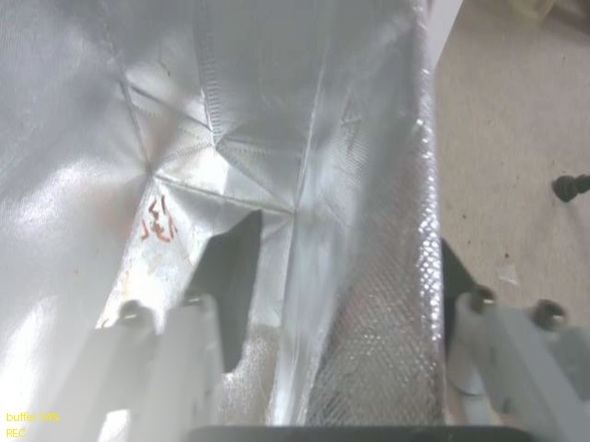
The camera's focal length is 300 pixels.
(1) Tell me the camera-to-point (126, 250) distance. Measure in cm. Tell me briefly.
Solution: That's 32.6 centimeters.
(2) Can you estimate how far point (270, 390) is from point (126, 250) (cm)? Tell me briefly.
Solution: Looks like 19.2 centimeters.
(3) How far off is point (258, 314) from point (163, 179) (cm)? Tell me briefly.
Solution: About 17.4 centimeters, straight-line.
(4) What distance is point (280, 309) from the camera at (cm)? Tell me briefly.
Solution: That's 31.2 centimeters.
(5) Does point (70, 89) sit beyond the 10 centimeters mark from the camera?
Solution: Yep
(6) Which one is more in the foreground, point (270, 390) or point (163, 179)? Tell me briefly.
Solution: Point (270, 390).
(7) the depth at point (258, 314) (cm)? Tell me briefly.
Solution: About 30.7 centimeters.
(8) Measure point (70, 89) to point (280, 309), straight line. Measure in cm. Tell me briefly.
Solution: 23.4 centimeters or so.
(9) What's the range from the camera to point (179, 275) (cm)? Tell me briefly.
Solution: The camera is 32.7 centimeters from point (179, 275).
